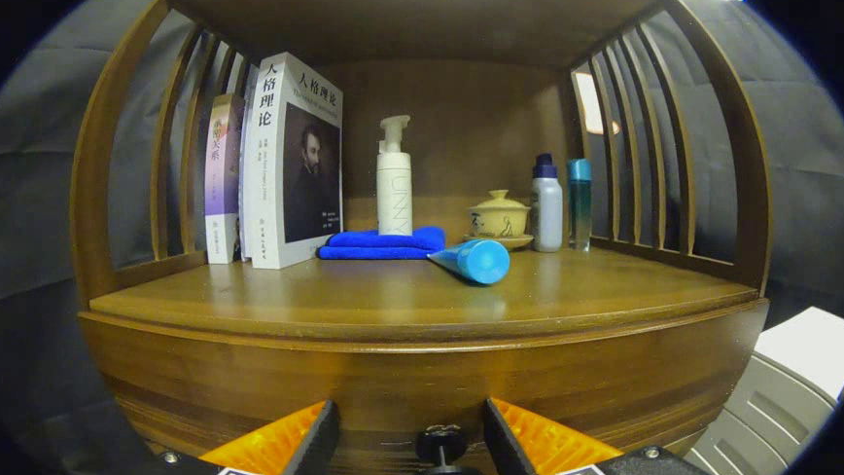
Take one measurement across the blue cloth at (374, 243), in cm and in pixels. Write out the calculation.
Actual size ≈ 13.2 cm
Opposite edges: (326, 244), (444, 242)
Size in pixels = √((444 − 326)² + (244 − 242)²) = 118 px
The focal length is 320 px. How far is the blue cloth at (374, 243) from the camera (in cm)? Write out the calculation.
Distance = focal length × actual size / size in pixels = 320 × 13.2 / 118 = 35.8 cm
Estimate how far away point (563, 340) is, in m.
0.132
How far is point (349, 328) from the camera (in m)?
0.140
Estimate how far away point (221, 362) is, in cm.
13.6
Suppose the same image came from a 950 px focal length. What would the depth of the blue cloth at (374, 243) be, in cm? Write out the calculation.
Distance = focal length × actual size / size in pixels = 950 × 13.2 / 118 = 106.3 cm
